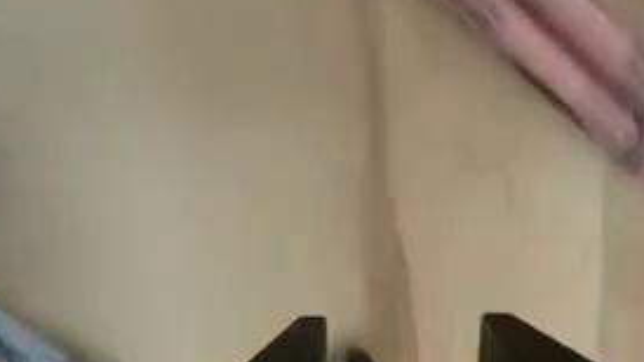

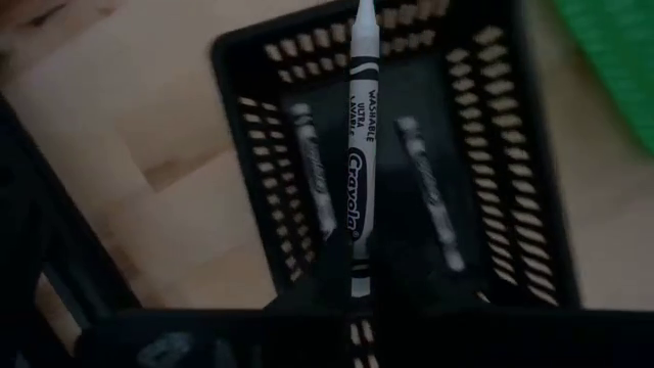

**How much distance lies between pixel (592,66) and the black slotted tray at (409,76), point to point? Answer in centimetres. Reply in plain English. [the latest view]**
Straight-line distance, pixel (592,66) to the black slotted tray at (409,76): 9.3 centimetres.

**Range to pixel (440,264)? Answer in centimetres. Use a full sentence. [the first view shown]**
The image puts pixel (440,264) at a depth of 16.7 centimetres.

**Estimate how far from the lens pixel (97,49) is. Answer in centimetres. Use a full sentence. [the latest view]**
Looking through the camera, pixel (97,49) is about 17.3 centimetres away.

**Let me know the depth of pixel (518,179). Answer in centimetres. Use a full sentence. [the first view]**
The camera sees pixel (518,179) at a depth of 16.1 centimetres.

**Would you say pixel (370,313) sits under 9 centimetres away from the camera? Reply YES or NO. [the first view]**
NO

